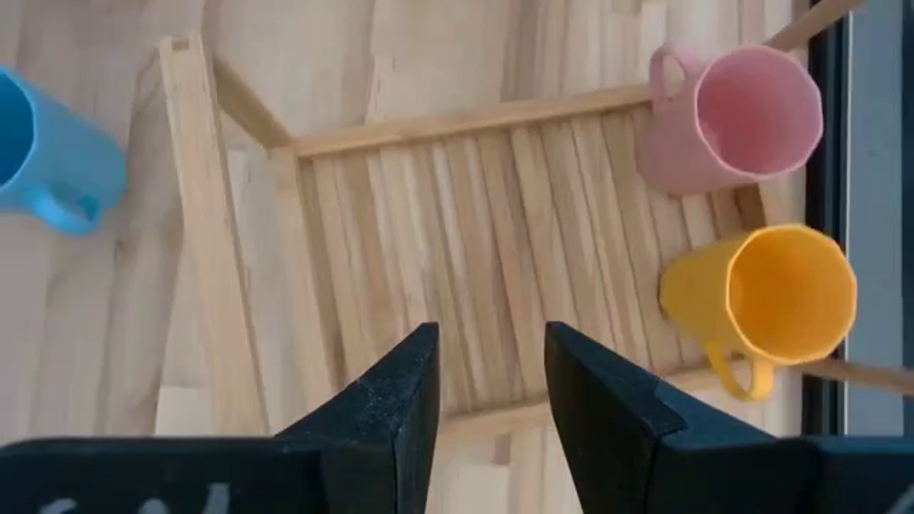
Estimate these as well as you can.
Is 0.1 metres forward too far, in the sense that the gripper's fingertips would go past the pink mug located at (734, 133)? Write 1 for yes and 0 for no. 0
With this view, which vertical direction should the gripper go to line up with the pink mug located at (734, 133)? Up.
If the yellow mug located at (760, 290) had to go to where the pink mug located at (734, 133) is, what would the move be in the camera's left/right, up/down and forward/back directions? Left: 0.007 metres, up: 0.121 metres, forward: 0.019 metres.
